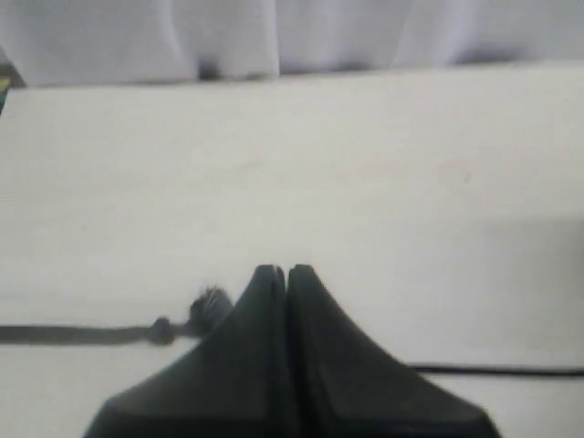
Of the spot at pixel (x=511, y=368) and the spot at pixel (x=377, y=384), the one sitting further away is the spot at pixel (x=511, y=368).
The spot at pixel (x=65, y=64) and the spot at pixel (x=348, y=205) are 31.4 centimetres apart.
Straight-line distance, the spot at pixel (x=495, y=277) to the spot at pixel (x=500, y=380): 7.8 centimetres.
